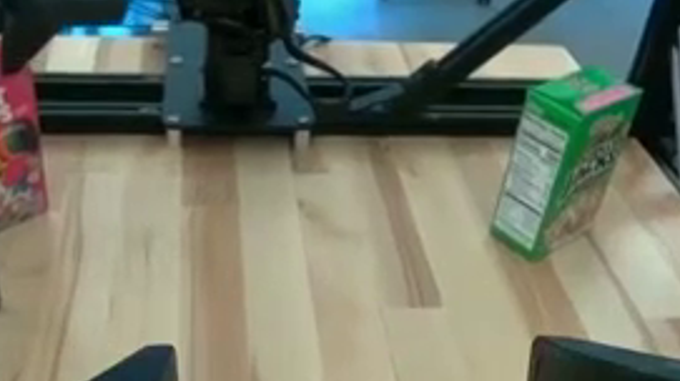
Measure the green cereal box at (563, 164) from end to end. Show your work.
True size ≈ 13.6 cm
Edges: (539, 256), (590, 69)
Apparent size = sqrt((590 - 539)^2 + (256 - 69)^2) = 194 px
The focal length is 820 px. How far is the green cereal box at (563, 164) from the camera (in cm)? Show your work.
Distance from the camera = focal length * true size / apparent size = 820 * 13.6 / 194 = 57.5 cm
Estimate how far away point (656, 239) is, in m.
0.629
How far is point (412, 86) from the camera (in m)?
0.713
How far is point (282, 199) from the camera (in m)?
0.637
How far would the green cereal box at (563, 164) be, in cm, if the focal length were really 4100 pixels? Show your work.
Distance from the camera = focal length * true size / apparent size = 4100 * 13.6 / 194 = 287.4 cm
